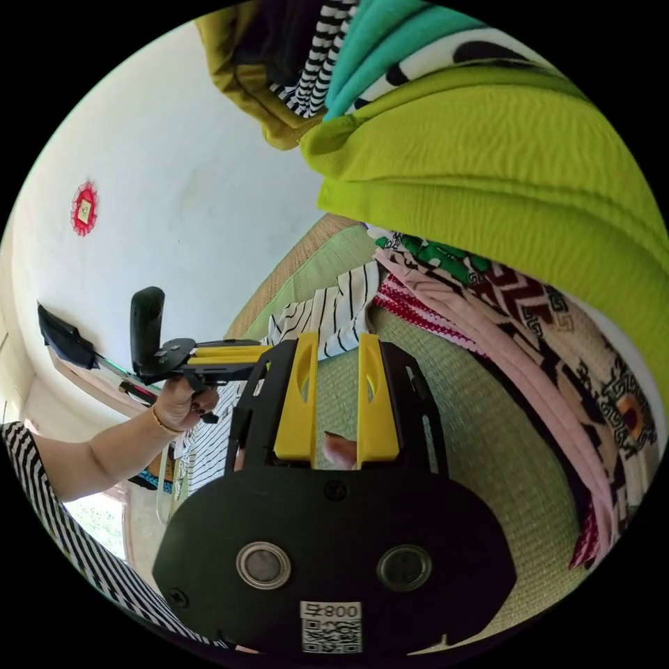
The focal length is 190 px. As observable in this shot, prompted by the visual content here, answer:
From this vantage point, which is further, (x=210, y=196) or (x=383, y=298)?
(x=210, y=196)

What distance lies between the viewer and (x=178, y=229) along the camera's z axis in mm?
570

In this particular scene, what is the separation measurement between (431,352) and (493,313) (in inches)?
3.12

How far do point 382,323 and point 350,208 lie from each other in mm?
157

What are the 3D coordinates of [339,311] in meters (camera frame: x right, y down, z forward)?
(0.004, -0.045, 0.290)

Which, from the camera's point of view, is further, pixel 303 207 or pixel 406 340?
pixel 303 207

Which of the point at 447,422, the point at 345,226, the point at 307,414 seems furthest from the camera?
the point at 345,226

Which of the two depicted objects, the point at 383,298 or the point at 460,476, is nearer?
the point at 460,476

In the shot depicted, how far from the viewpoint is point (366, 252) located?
33.8 centimetres

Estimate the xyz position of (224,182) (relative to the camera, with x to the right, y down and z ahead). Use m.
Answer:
(-0.420, -0.590, 0.511)

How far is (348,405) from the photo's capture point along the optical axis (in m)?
0.214

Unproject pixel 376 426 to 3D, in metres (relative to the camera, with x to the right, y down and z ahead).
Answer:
(0.015, 0.031, 0.067)

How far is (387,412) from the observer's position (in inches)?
2.83

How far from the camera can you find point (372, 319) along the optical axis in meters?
0.249

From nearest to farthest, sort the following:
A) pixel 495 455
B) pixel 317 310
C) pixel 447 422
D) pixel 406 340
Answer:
pixel 495 455
pixel 447 422
pixel 406 340
pixel 317 310

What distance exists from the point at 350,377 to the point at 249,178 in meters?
0.782

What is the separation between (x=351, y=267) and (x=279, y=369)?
0.999 ft

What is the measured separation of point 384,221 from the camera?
0.077m

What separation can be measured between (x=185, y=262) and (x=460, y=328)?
987mm

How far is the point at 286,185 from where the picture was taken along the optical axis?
0.579 meters

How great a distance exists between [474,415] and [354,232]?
43.5 centimetres

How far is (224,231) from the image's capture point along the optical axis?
63.8cm

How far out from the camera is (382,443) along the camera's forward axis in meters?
0.062
